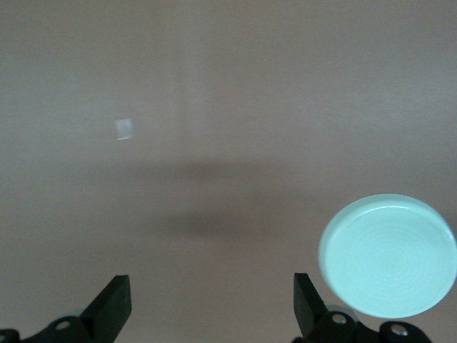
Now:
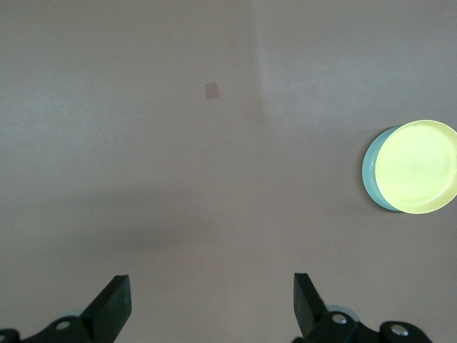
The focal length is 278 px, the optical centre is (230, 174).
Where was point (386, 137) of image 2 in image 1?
[347, 216]
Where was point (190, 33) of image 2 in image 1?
[96, 57]
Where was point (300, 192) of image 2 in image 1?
[228, 270]
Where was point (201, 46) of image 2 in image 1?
[108, 74]
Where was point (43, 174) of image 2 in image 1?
out of view
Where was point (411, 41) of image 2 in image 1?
[403, 73]
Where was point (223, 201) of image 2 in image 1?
[133, 267]
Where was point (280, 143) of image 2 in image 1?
[204, 204]
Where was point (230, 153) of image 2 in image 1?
[142, 209]
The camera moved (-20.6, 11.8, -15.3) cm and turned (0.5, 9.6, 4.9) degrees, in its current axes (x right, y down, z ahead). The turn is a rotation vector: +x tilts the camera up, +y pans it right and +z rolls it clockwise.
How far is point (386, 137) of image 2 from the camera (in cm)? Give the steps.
Same point in image 1: (347, 216)
Lens distortion: small
Corrected for the turn = (347, 216) rotated by (-0.5, -9.6, -4.9) degrees = (299, 208)
Parallax in x = 299 - 386 = -87 px
Pixels from centre = 299 - 230 = 69 px
Depth = (focal length * move right - pixels from centre * move ahead) / parallax = (278 * (-20.6) - 69 * (-15.3)) / (-87) = (-5726.8 - (-1055.7)) / (-87) = -4671.1 / (-87) = 53.7 cm
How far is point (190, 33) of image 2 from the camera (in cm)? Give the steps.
Same point in image 1: (96, 57)
Lens distortion: small
Corrected for the turn = (96, 57) rotated by (-0.5, -9.6, -4.9) degrees = (23, 63)
Parallax in x = 23 - 190 = -167 px
Pixels from centre = 23 - 230 = -207 px
Depth = (focal length * move right - pixels from centre * move ahead) / parallax = (278 * (-20.6) - (-207) * (-15.3)) / (-167) = (-5726.8 - 3167.1) / (-167) = -8893.9 / (-167) = 53.3 cm
